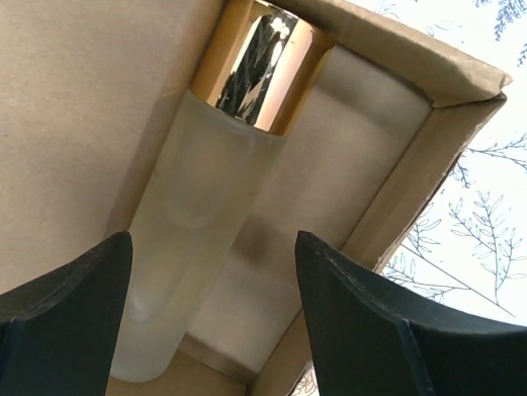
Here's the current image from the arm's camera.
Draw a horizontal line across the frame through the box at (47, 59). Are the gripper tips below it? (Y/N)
Y
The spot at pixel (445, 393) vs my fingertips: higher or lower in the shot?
lower
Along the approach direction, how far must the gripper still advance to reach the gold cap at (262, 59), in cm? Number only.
3.5
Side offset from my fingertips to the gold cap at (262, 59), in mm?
16 to the right
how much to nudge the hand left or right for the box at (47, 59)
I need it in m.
0.048 to the left
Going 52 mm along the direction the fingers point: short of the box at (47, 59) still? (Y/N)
N
